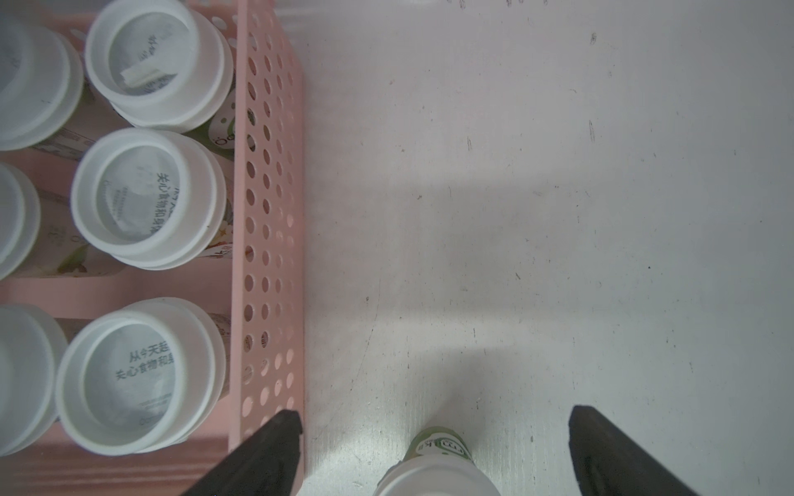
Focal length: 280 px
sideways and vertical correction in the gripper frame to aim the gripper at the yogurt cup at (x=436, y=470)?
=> 5 mm to the right / 52 mm down
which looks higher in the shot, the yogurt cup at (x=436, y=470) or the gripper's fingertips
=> the gripper's fingertips
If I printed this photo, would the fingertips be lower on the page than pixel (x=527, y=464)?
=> no
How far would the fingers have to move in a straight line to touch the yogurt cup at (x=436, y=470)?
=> 54 mm
